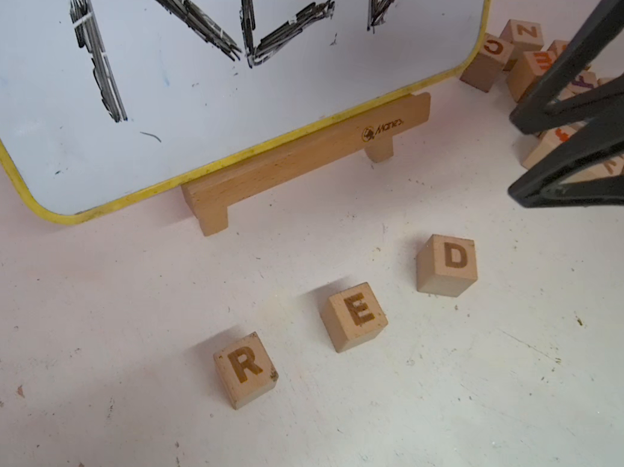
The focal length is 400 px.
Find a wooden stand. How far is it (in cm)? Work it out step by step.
Position in the image: (368, 131)
Edge pixels: (192, 211), (428, 116)
Apparent size = √((428 − 192)² + (211 − 116)²) = 254 px
Real size ≈ 18.4 cm
Distance = focal length × real size ÷ apparent size = 400 × 18.4 ÷ 254 = 29.0 cm
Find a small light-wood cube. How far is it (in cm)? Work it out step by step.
Position in the image: (244, 366)
Edge pixels: (231, 344), (258, 396)
Apparent size = √((258 − 231)² + (396 − 344)²) = 59 px
Real size ≈ 3.2 cm
Distance = focal length × real size ÷ apparent size = 400 × 3.2 ÷ 59 = 21.7 cm
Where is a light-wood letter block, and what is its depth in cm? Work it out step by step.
Position in the image: (444, 261)
Edge pixels: (443, 295), (450, 237)
Apparent size = √((450 − 443)² + (295 − 237)²) = 58 px
Real size ≈ 3.9 cm
Distance = focal length × real size ÷ apparent size = 400 × 3.9 ÷ 58 = 26.9 cm
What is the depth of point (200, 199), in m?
0.262
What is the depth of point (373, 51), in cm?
27.8
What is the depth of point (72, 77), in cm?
20.8
